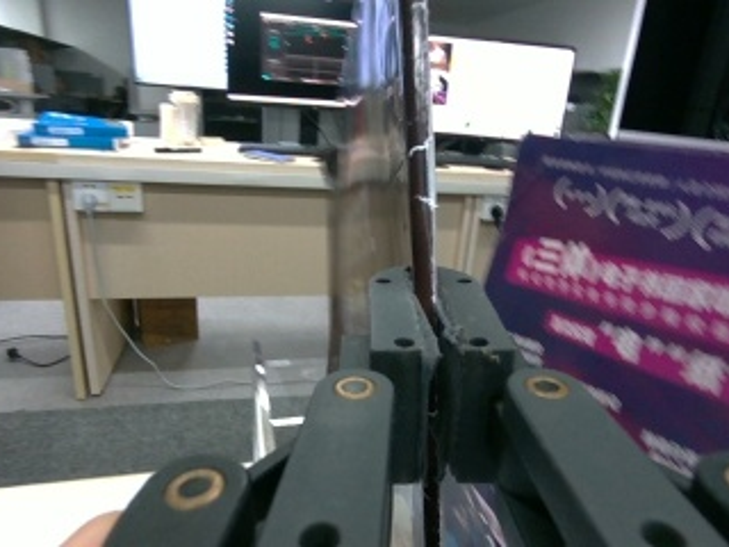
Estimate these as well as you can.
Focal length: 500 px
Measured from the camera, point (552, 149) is 9.8 in away.
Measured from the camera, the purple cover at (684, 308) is 7.0 in away.
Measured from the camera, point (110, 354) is 63.9 in away.
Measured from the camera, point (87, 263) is 54.9 in away.
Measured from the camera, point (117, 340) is 66.1 in away.
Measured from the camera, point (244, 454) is 52.4 in away.
